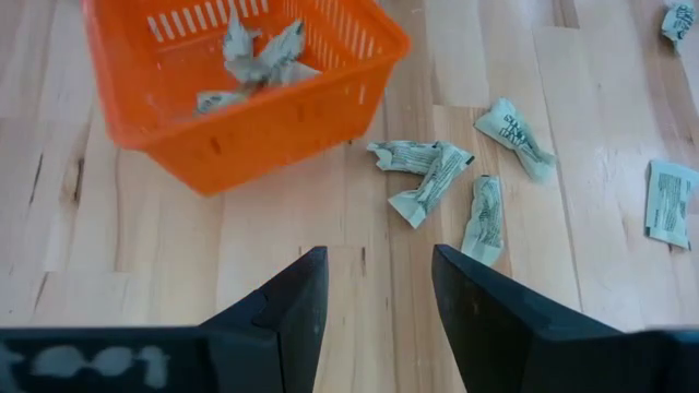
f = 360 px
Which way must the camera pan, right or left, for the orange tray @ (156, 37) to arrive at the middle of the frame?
Left

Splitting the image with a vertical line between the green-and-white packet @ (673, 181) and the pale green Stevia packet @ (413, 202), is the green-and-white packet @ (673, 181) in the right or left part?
Right

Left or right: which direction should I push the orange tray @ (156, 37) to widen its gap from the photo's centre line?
Left

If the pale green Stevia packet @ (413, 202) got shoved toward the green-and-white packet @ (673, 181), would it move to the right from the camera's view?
Yes

